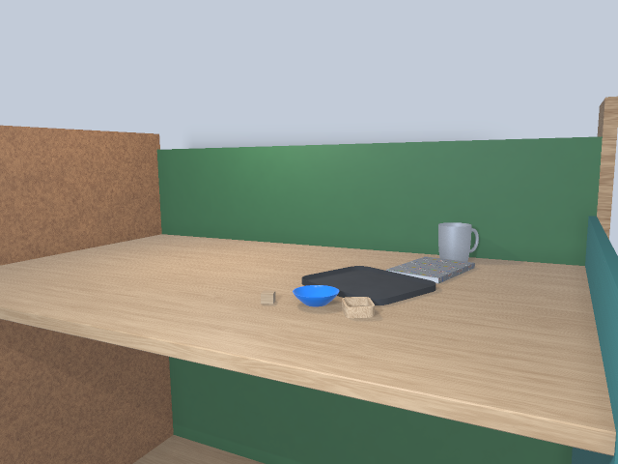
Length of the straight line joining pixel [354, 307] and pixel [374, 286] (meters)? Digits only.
0.243
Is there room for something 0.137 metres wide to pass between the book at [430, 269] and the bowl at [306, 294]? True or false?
true
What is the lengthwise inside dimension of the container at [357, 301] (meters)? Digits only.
0.067
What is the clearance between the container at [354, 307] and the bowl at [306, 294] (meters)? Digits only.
0.017
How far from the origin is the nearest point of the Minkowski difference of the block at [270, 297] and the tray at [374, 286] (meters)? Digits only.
0.129
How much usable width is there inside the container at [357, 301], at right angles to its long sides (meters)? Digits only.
0.052
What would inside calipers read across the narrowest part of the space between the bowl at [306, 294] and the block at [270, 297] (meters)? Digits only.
0.044
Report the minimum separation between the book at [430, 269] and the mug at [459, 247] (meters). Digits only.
0.013
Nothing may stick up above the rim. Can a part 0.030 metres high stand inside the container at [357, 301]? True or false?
false
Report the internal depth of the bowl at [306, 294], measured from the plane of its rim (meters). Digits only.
0.023
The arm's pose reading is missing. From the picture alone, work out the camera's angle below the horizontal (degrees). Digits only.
8
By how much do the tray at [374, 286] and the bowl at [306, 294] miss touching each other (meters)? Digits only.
0.028
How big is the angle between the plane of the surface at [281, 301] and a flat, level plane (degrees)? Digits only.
0
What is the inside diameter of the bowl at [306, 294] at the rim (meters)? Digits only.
0.099
